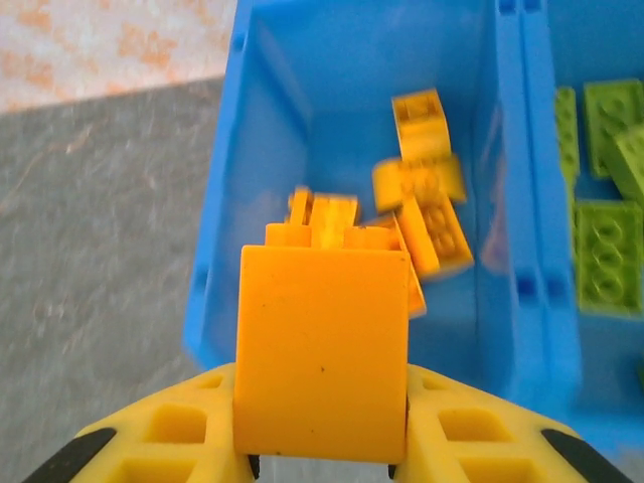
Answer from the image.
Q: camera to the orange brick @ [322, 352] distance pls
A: ~7.3 cm
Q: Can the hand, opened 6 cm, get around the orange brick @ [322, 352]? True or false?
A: true
